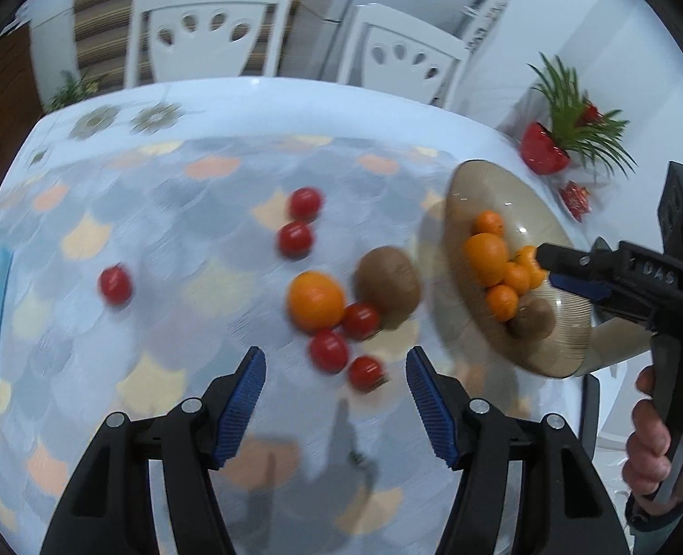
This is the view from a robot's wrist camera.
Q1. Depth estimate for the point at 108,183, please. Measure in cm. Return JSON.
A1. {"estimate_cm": 19.0}

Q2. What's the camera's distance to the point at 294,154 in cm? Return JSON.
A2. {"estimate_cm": 28.3}

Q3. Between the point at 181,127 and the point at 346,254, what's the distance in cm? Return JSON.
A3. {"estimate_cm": 26.6}

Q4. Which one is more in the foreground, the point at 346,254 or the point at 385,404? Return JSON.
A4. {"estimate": "point at 385,404"}

